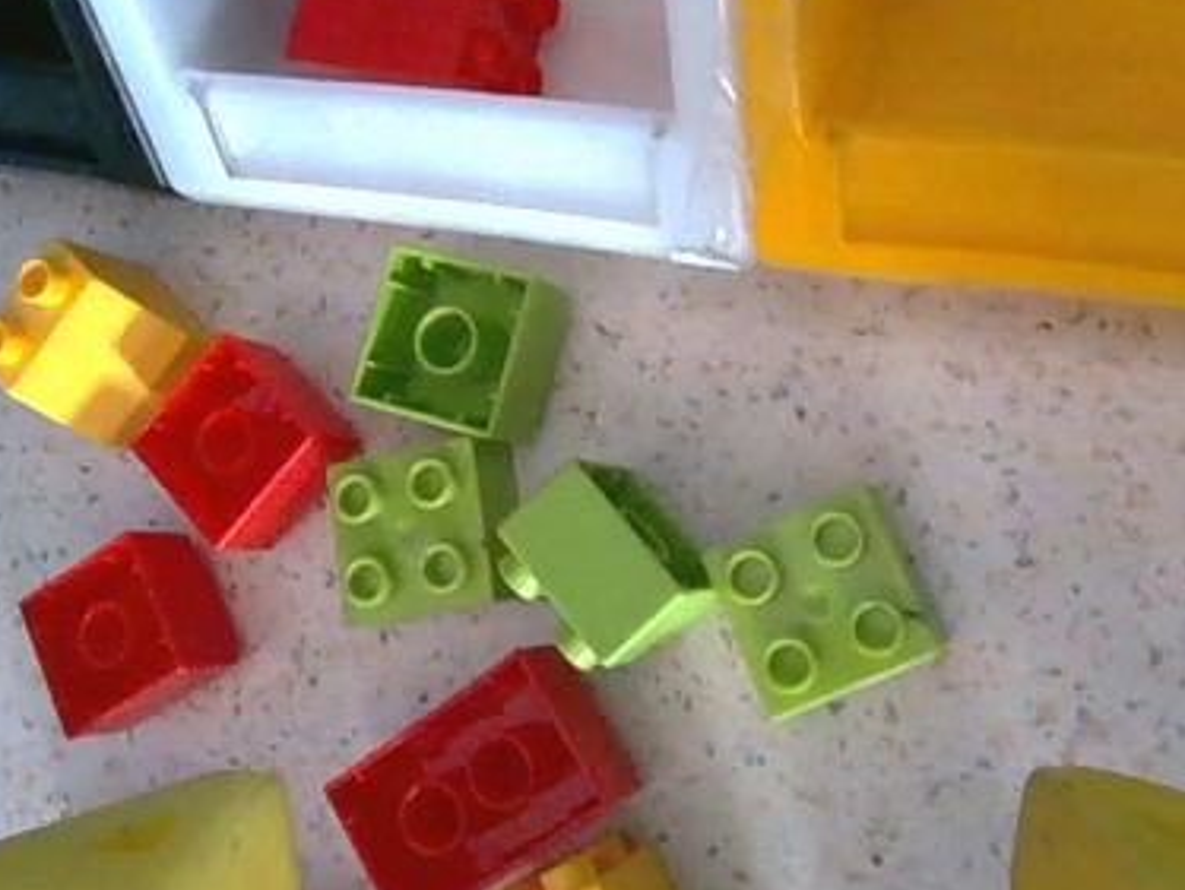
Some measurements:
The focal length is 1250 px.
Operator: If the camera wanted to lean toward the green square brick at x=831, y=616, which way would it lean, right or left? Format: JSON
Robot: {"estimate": "right"}
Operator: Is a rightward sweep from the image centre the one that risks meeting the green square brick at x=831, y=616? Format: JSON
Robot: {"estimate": "yes"}
